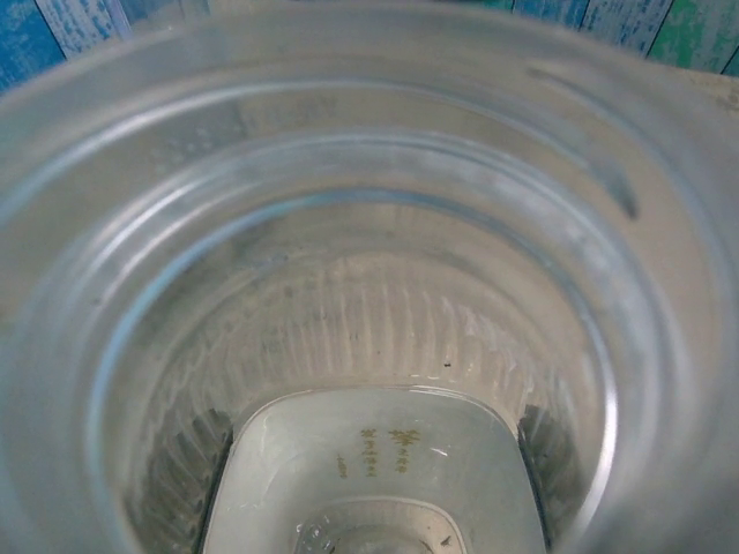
closer to camera: the point at 687,83 or the point at 150,25?
point at 687,83

Estimate how far from the lens the point at 651,50 is. Measure in mm. Leave out the unit.
508

How far away does the point at 714,31 sit from the point where this was shot? Measure in mm. Leave out the unit.
474

What distance separates the point at 687,83 from the point at 686,51? Measure in mm. Leave out the unit.
97

What distance is the point at 634,34 from the camera at? Measure in mm. Leave out the unit.
503

What distance separates the point at 679,58 from the camera? Measure in mm. Leave out the unit.
504

How much distance separates the camera from the point at 686,51? Measure in mm. Leave out the unit.
497

